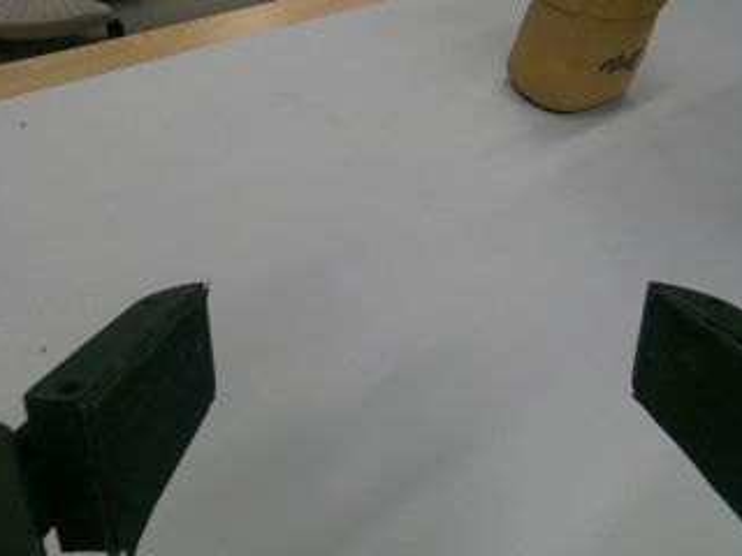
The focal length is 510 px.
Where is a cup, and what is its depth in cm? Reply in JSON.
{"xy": [578, 54], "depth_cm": 29.7}
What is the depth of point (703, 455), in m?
0.08
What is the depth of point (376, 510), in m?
0.17
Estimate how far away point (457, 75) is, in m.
0.36
